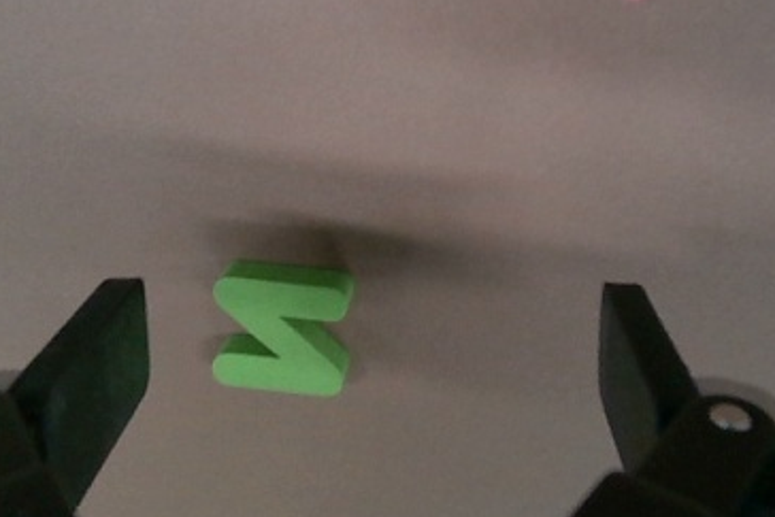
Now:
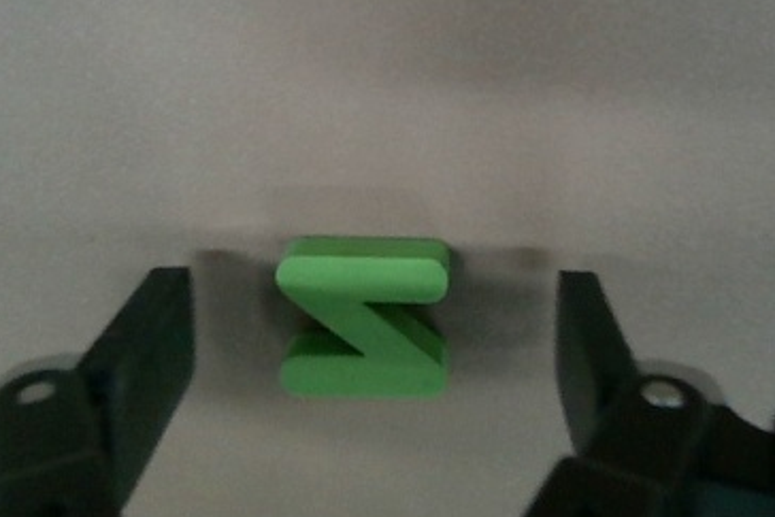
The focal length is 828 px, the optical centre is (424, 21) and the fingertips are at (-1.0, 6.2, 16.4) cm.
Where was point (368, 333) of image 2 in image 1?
[283, 341]
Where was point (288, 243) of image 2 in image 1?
[224, 264]
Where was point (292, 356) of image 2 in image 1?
[224, 353]
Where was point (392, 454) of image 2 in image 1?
[303, 436]
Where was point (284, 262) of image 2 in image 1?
[219, 281]
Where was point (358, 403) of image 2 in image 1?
[274, 394]
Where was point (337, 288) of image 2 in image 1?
[260, 304]
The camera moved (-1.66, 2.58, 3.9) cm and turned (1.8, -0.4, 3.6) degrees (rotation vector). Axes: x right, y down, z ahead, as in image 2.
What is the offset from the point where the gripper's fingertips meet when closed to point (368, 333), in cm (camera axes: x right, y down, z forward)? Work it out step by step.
Same point in image 1: (283, 341)
Lens distortion: small
Without the rotation = (283, 341) rotated by (-1.8, 0.4, -3.6) degrees = (309, 379)
Disparity in x = 309 - 368 = -59 px
Pixels from centre = 309 - 424 = -115 px
Depth = (focal length * move right - pixels from centre * move ahead) / disparity = (828 * (-1.66) - (-115) * 3.9) / (-59) = (-1374.48 - (-448.5)) / (-59) = -925.98 / (-59) = 15.7 cm
Right of the camera = (x - centre x) * depth / focal length = (368 - 424) * 15.7 / 828 = -1.1 cm
Down from the camera = (y - centre y) * depth / focal length = (333 - 21) * 15.7 / 828 = 5.9 cm
From the fingertips = (right, down, depth) - fingertips = (-1.1, 5.9, 15.7) - (-1.0, 6.2, 16.4) = (-0.1, -0.3, -0.7) cm
Between the fingers? yes
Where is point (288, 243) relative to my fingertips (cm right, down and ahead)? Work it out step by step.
Same point in image 1: (224, 264)
Lens distortion: small
Without the rotation = (224, 264) rotated by (-1.8, 0.4, -3.6) degrees = (245, 304)
Disparity in y = 304 - 243 = 61 px
Pixels from centre = 304 - 21 = 283 px
Depth = (focal length * move down - pixels from centre * move ahead) / disparity = (828 * 2.58 - 283 * 3.9) / 61 = (2136.24 - 1103.7) / 61 = 1032.54 / 61 = 16.9 cm
Right of the camera = (x - centre x) * depth / focal length = (288 - 424) * 16.9 / 828 = -2.8 cm
Down from the camera = (y - centre y) * depth / focal length = (243 - 21) * 16.9 / 828 = 4.5 cm
From the fingertips = (right, down, depth) - fingertips = (-2.8, 4.5, 16.9) - (-1.0, 6.2, 16.4) = (-1.8, -1.7, 0.5) cm
Between the fingers? maybe
